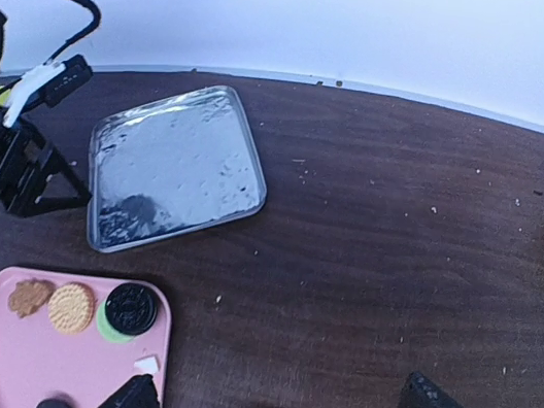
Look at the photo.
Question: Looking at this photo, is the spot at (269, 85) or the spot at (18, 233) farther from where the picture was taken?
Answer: The spot at (269, 85).

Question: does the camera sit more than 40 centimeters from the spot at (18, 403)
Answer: Nope.

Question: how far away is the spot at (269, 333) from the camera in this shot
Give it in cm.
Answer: About 27.3 centimeters.

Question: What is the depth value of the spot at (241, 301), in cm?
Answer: It's 28.9 centimeters away.

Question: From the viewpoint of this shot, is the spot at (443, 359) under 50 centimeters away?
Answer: Yep.

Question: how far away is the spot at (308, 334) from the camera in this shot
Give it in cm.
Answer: Estimated at 27.1 centimeters.

